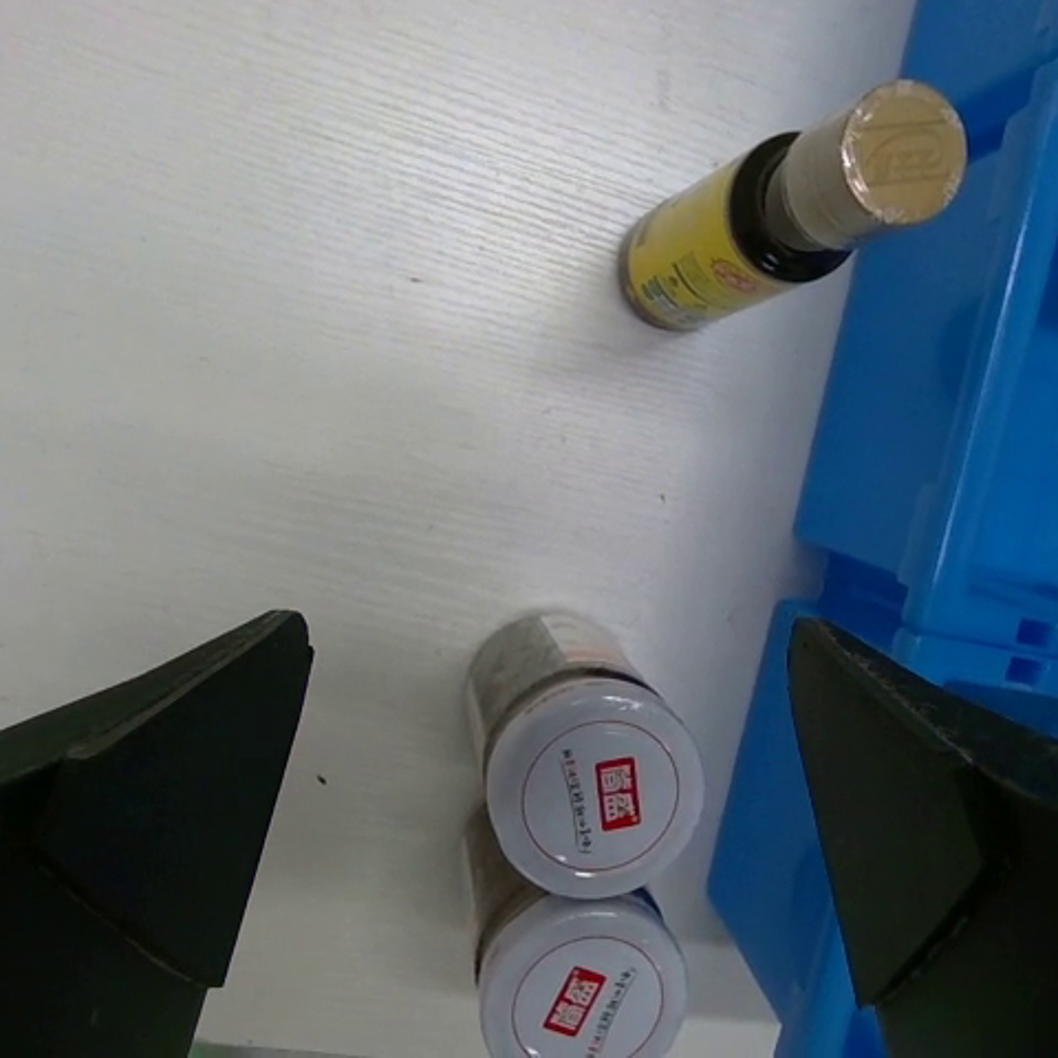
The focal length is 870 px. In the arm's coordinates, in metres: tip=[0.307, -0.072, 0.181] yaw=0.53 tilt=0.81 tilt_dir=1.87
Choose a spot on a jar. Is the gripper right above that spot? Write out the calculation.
Jar: at (594, 770)
Spot straight below the gripper: (457, 535)
Error right in the image ≈ 0.028 m
Error up in the image ≈ -0.055 m
Image right, in the arm's axes = (cos(yaw), sin(yaw)) = (cos(0.53), sin(0.53)) = (0.863, 0.506)
Image up, in the arm's axes = (-sin(yaw), cos(yaw)) = (-0.506, 0.863)
Move = error right × image right + error up × image up = 0.028 × (0.863, 0.506) + (-0.055) × (-0.506, 0.863) = (0.052, -0.033) m
Goal = tip + move = (0.307, -0.072) + (0.052, -0.033) = (0.359, -0.105) m
Length of the move = √(0.052² + (-0.033)²) = 0.062 m
Lined up (within 0.02 m)? 0.062 ≥ 0.02, so no
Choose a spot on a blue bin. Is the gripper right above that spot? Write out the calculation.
Blue bin: at (1054, 472)
Spot straight below the gripper: (457, 535)
Error right in the image ≈ 0.244 m
Error up in the image ≈ 0.021 m
Image right, in the arm's axes = (cos(yaw), sin(yaw)) = (cos(0.53), sin(0.53)) = (0.863, 0.506)
Image up, in the arm's axes = (-sin(yaw), cos(yaw)) = (-0.506, 0.863)
Move = error right × image right + error up × image up = 0.244 × (0.863, 0.506) + 0.021 × (-0.506, 0.863) = (0.200, 0.142) m
Goal = tip + move = (0.307, -0.072) + (0.200, 0.142) = (0.507, 0.070) m
Length of the move = √(0.200² + 0.142²) = 0.245 m
Lined up (within 0.02 m)? 0.245 ≥ 0.02, so no
